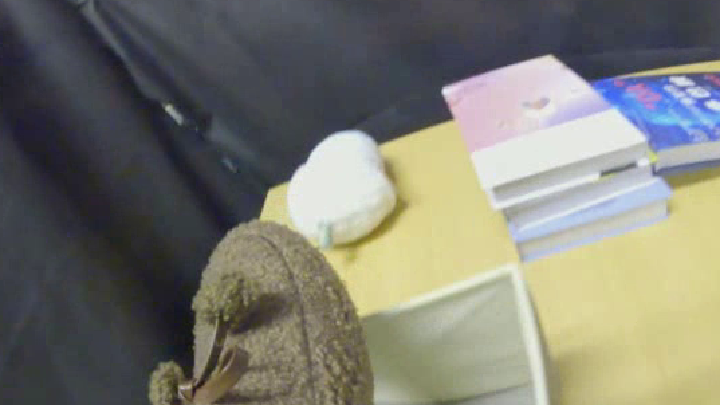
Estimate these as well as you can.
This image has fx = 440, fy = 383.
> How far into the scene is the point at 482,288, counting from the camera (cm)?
approx. 20.5 centimetres
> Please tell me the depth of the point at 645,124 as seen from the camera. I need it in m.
approx. 0.384 metres
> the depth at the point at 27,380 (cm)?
approx. 35.4 centimetres
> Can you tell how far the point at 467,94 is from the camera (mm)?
approx. 526 millimetres
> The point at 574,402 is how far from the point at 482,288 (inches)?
approx. 7.2 inches
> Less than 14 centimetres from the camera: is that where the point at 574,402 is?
no
